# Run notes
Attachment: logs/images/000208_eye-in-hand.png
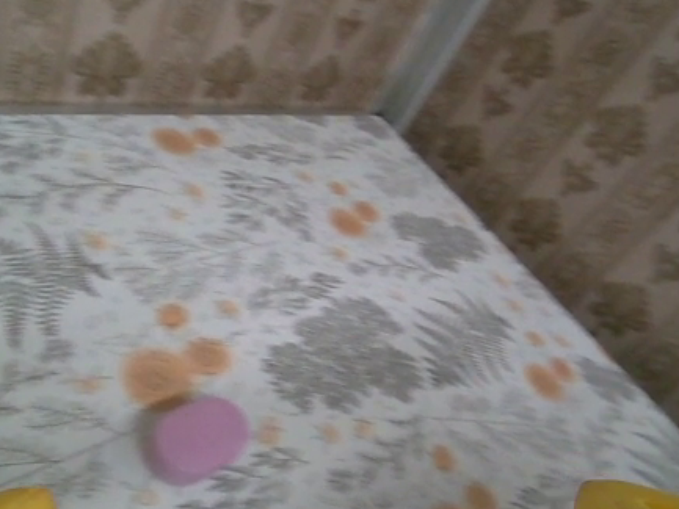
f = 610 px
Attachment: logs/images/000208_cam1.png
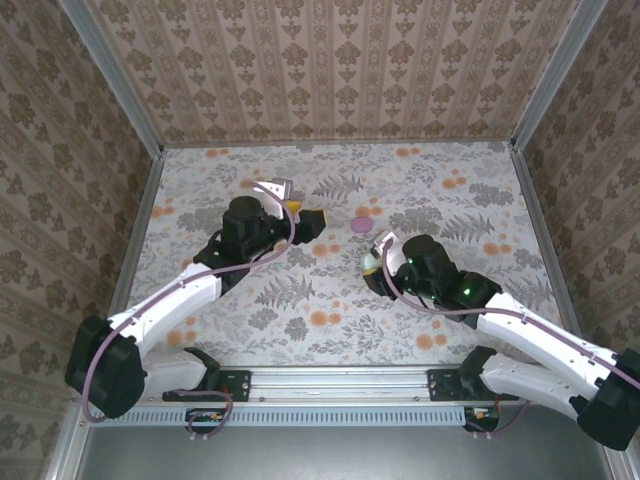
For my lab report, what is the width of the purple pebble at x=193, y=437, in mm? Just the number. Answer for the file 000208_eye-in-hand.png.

61

